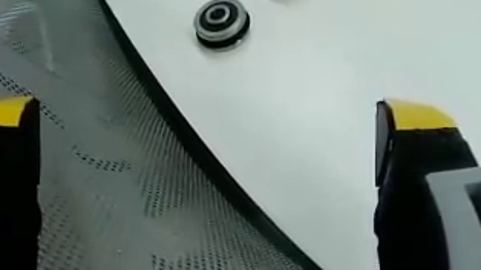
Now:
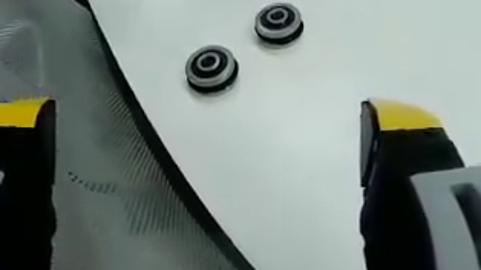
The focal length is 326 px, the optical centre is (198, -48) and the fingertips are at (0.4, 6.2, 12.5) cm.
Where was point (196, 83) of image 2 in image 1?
[206, 38]
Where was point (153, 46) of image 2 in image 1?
[159, 12]
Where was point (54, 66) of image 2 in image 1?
[58, 47]
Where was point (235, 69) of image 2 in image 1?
[246, 22]
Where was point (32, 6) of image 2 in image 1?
out of view
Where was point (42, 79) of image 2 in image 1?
[45, 57]
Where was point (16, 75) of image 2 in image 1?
[15, 52]
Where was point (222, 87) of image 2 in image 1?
[233, 41]
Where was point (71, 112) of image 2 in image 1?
[75, 90]
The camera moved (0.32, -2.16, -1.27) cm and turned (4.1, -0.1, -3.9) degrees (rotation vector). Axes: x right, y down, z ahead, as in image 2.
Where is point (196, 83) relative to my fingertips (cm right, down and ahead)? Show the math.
In image 1: (206, 38)
Lens distortion: too large to triangulate
Estimated depth ≈ 24.6 cm
Right of the camera ≈ -0.1 cm
Down from the camera ≈ 10.5 cm
Offset = (right, down, depth) - fingertips = (-0.1, 10.5, 24.6) - (0.4, 6.2, 12.5) = (-0.5, 4.3, 12.1) cm
If I closed now, would that point be between the fingertips? no
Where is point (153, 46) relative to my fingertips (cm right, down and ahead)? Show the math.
In image 1: (159, 12)
Lens distortion: too large to triangulate
Estimated depth ≈ 31.4 cm
Right of the camera ≈ -4.4 cm
Down from the camera ≈ 9.4 cm
Offset = (right, down, depth) - fingertips = (-4.4, 9.4, 31.4) - (0.4, 6.2, 12.5) = (-4.8, 3.2, 18.9) cm
If I closed now, would that point be between the fingertips? no
